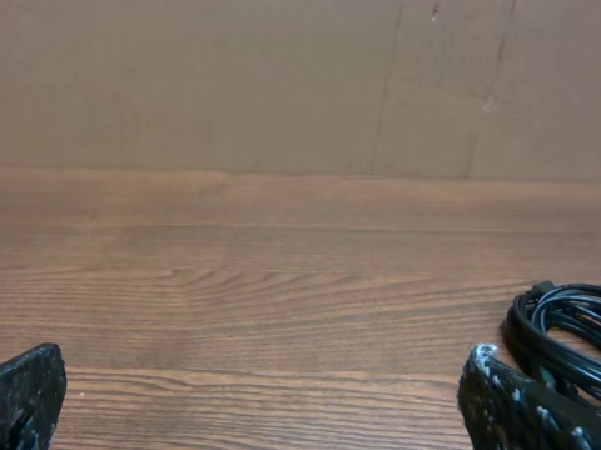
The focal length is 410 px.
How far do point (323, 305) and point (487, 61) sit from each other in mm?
428

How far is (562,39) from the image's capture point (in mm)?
566

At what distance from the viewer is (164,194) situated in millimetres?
538

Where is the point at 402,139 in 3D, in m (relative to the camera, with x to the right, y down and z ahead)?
(0.150, -0.127, 0.618)

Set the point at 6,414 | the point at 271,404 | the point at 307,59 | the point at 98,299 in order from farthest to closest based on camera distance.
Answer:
1. the point at 307,59
2. the point at 98,299
3. the point at 271,404
4. the point at 6,414

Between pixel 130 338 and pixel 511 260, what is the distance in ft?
1.29

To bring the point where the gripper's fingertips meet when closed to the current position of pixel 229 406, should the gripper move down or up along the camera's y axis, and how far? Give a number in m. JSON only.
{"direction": "down", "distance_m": 0.089}

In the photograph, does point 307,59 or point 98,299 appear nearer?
point 98,299

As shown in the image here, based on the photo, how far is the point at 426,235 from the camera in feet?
1.60

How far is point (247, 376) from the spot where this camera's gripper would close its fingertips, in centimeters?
21.4

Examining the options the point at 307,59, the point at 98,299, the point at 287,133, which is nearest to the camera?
the point at 98,299

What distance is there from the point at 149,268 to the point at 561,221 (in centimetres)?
50.7

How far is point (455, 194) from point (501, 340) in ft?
0.95

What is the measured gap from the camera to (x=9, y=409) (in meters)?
0.07

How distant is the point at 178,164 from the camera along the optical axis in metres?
0.61

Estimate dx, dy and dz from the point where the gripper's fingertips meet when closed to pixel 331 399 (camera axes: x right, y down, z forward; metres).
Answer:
(0.029, 0.087, 0.189)

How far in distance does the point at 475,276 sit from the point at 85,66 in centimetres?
55.5

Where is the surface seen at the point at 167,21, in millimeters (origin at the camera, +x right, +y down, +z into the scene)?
(-175, -266, 518)

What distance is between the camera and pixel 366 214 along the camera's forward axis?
52.7 cm

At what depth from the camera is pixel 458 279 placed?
419 millimetres

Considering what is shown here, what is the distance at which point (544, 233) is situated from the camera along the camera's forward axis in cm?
51.4

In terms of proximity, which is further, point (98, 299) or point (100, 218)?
point (100, 218)

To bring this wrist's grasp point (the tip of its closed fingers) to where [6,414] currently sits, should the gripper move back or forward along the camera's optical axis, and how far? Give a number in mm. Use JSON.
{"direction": "back", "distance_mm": 24}

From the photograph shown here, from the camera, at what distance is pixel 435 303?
0.38 m

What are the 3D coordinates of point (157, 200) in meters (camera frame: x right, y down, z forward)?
(-0.189, -0.032, 0.523)

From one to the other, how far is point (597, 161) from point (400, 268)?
44.4 centimetres

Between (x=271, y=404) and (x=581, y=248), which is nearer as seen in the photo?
(x=271, y=404)
